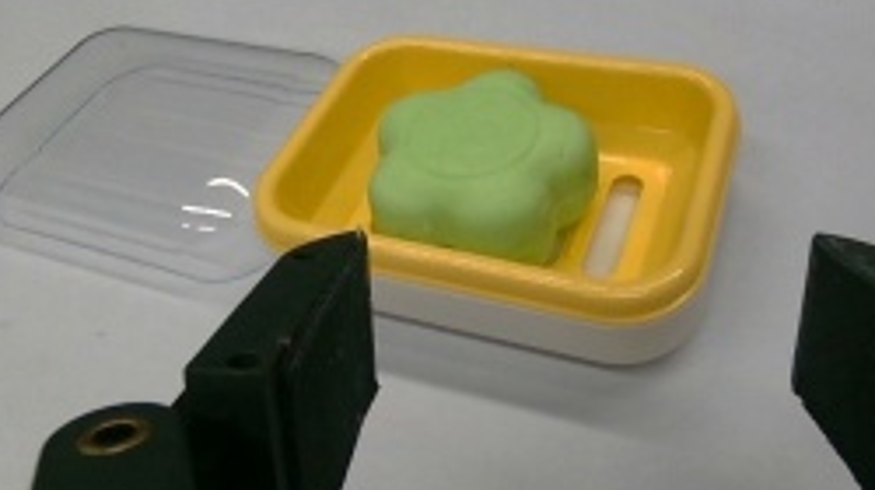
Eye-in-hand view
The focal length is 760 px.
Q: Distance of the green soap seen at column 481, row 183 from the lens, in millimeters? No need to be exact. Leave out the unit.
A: 197
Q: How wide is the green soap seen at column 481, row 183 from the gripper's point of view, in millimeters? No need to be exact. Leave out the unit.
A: 64
